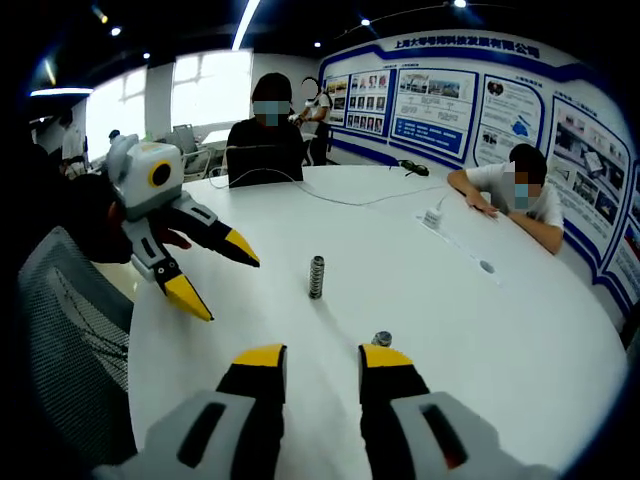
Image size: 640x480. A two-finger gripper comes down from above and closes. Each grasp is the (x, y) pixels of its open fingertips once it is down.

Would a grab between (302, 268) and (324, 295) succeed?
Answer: Yes

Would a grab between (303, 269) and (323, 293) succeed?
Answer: Yes

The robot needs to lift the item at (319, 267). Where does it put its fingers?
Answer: [[292, 279], [340, 279]]

